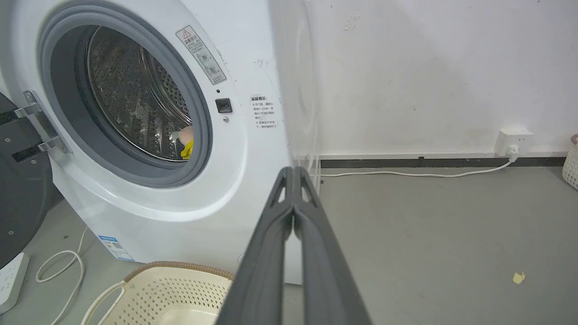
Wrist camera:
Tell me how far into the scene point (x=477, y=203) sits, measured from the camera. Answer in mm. 700mm
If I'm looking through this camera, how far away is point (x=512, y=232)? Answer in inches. 23.4in
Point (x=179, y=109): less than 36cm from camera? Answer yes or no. no
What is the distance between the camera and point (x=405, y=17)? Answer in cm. 64.9cm
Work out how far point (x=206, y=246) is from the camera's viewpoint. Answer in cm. 52.5cm
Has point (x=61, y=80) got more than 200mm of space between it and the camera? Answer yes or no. yes
